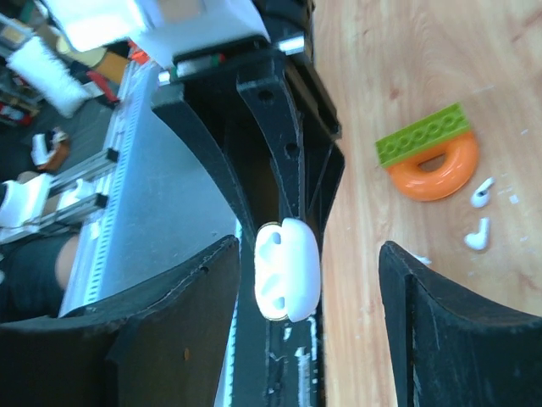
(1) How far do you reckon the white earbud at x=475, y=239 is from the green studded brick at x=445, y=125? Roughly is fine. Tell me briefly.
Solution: That's roughly 0.12 m.
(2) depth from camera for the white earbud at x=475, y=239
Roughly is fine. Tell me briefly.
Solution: Its depth is about 0.33 m.
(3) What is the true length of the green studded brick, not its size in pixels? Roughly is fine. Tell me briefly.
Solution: close to 0.10 m
